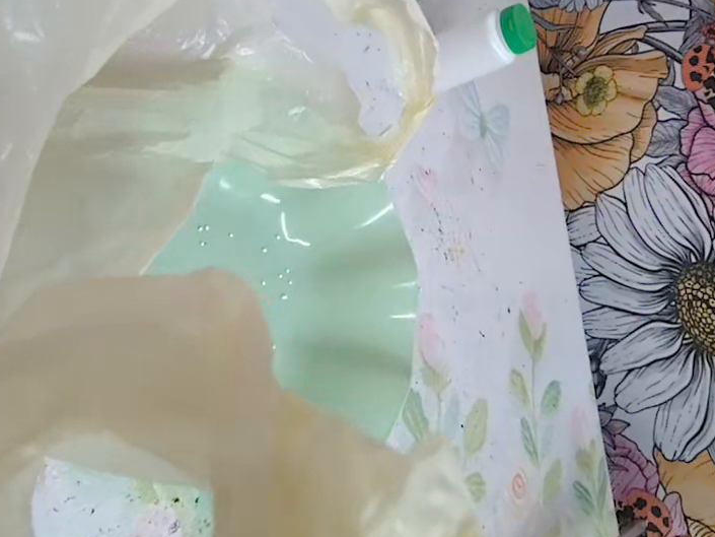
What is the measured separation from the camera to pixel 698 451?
0.807m

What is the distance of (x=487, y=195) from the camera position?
69.6 cm

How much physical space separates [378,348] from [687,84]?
23.31 inches

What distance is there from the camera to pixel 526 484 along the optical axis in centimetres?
66.1

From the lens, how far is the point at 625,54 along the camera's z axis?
2.792ft

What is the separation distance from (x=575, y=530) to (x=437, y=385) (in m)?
0.252

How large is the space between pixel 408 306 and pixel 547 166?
0.447 meters

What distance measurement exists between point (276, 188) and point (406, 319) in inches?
4.42

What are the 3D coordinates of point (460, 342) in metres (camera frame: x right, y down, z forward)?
(0.091, 0.057, 0.617)

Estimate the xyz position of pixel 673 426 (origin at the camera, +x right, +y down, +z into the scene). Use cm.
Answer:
(37.1, 16.7, 82.5)

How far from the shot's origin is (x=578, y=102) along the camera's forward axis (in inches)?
35.19

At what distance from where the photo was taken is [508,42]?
0.572 meters

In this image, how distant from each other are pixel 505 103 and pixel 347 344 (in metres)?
0.427

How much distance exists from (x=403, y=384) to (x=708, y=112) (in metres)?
0.578

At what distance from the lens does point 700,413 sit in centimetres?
80.5

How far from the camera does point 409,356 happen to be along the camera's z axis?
435 mm

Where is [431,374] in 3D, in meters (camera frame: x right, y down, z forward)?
(0.060, 0.076, 0.574)

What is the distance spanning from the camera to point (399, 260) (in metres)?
0.429
